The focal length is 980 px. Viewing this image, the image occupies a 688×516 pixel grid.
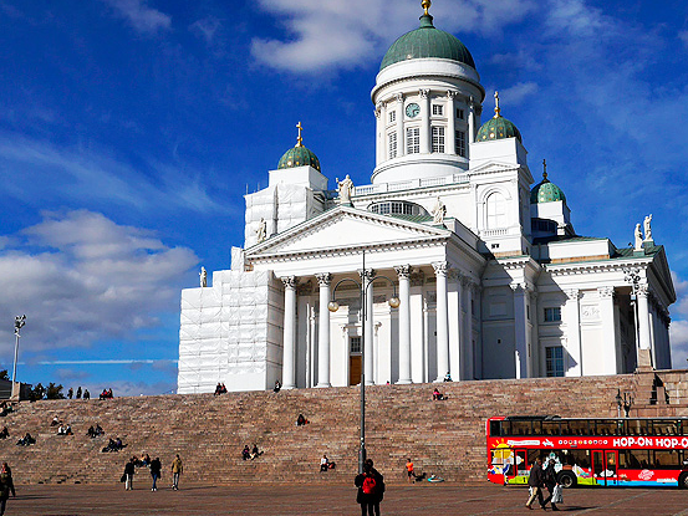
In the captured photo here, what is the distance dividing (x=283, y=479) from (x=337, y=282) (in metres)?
25.0

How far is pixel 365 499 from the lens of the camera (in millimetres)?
18692

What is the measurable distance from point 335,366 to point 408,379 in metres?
9.55

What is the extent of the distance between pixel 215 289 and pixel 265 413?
1967 centimetres

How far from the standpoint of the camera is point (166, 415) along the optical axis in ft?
169

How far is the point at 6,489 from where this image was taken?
79.4ft

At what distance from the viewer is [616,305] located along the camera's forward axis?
222 ft

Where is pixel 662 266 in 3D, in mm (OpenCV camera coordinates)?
(23100, 620, 71212)

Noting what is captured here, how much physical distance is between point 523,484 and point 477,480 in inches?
96.2

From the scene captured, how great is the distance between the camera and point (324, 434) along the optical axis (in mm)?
44907

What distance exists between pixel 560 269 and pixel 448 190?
34.1ft

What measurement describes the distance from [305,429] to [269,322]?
17.9 meters

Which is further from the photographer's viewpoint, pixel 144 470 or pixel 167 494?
pixel 144 470

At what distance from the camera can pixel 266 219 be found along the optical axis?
237 ft

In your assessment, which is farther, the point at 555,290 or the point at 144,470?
the point at 555,290

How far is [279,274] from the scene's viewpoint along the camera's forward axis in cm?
6366

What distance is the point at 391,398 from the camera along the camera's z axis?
162 ft

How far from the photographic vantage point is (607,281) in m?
65.6

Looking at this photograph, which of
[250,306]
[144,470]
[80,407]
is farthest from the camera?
[250,306]

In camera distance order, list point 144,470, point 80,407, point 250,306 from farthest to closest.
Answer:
point 250,306
point 80,407
point 144,470

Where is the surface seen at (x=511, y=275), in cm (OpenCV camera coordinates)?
(1112, 114, 6495)

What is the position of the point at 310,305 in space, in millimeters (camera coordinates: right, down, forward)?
(-2288, 3211, 66796)
